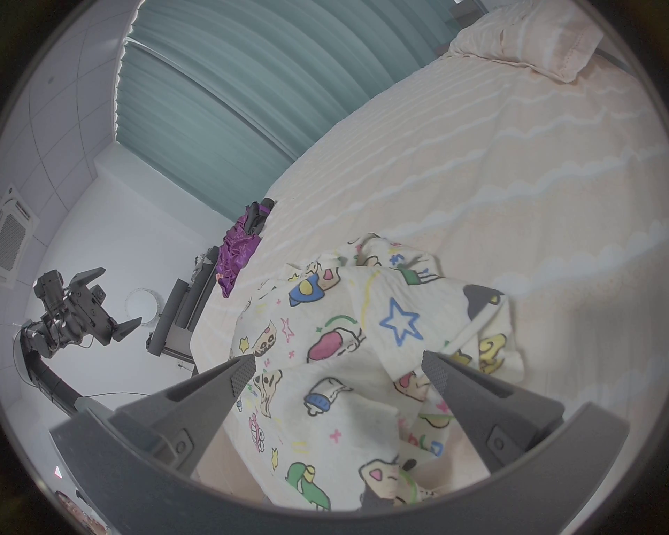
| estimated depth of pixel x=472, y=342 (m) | 0.07 |
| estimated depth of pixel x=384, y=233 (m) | 0.19 |
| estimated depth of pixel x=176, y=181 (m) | 1.85 |
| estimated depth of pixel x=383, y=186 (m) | 0.23 |
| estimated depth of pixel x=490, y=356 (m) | 0.06 |
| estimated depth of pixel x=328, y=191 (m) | 0.38 |
